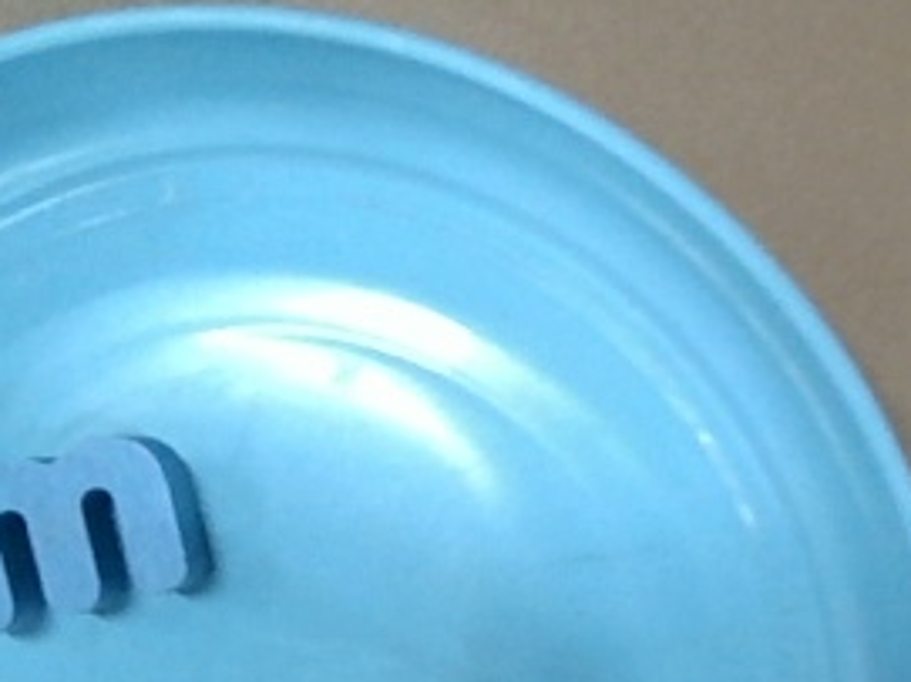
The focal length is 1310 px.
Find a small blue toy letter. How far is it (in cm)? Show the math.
Pixel: (95, 522)
Edges: (53, 460), (92, 614)
Span in the image = sqrt((92 - 53)^2 + (614 - 460)^2) = 159 px
True span ≈ 2.2 cm
Depth = focal length * true span / span in the image = 1310 * 2.2 / 159 = 18.1 cm
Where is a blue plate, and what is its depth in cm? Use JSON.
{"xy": [552, 478], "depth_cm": 18.5}
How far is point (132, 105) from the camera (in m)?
0.174
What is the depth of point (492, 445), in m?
0.185
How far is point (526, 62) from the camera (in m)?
0.184
